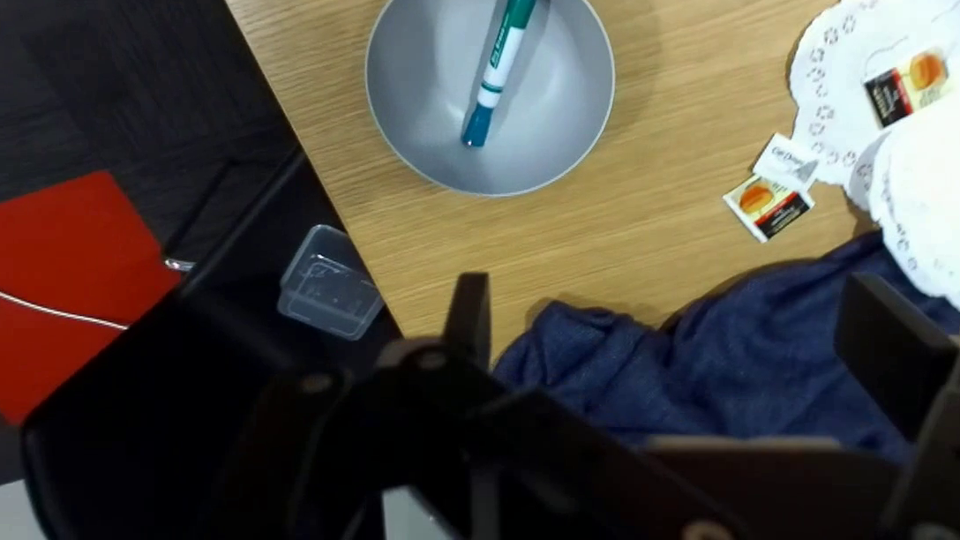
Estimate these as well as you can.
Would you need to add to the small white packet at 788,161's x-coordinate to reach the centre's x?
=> no
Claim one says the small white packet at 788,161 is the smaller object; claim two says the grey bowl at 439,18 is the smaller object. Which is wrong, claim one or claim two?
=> claim two
